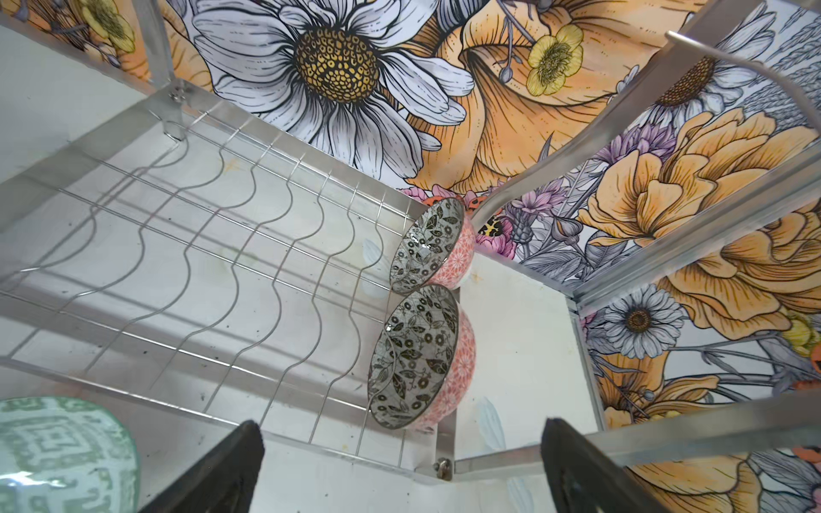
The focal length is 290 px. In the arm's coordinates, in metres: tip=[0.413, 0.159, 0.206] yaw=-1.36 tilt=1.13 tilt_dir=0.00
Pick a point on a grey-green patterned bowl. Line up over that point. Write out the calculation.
Grey-green patterned bowl: at (69, 464)
Going straight down, the gripper lands at: (305, 470)
Error right in the picture ≈ -0.148 m
Error up in the picture ≈ 0.001 m
Picture right, in the arm's axes = (cos(yaw), sin(yaw)) = (cos(-1.36), sin(-1.36)) = (0.209, -0.978)
Picture up, in the arm's axes = (-sin(yaw), cos(yaw)) = (0.978, 0.209)
Move = error right × picture right + error up × picture up = -0.148 × (0.209, -0.978) + 0.001 × (0.978, 0.209) = (-0.030, 0.145) m
New position = tip + move = (0.413, 0.159) + (-0.030, 0.145) = (0.383, 0.304) m
Length of the move = √((-0.030)² + 0.145²) = 0.148 m
Already lined up (within 0.02 m)? 0.148 ≥ 0.02, so no
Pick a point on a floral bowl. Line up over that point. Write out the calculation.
Floral bowl: at (423, 360)
Going straight down, the gripper lands at: (305, 470)
Error right in the picture ≈ 0.093 m
Error up in the picture ≈ 0.084 m
Picture right, in the arm's axes = (cos(yaw), sin(yaw)) = (cos(-1.36), sin(-1.36)) = (0.209, -0.978)
Picture up, in the arm's axes = (-sin(yaw), cos(yaw)) = (0.978, 0.209)
Move = error right × picture right + error up × picture up = 0.093 × (0.209, -0.978) + 0.084 × (0.978, 0.209) = (0.102, -0.073) m
New position = tip + move = (0.413, 0.159) + (0.102, -0.073) = (0.515, 0.086) m
Length of the move = √(0.102² + (-0.073)²) = 0.125 m
Already lined up (within 0.02 m)? 0.125 ≥ 0.02, so no
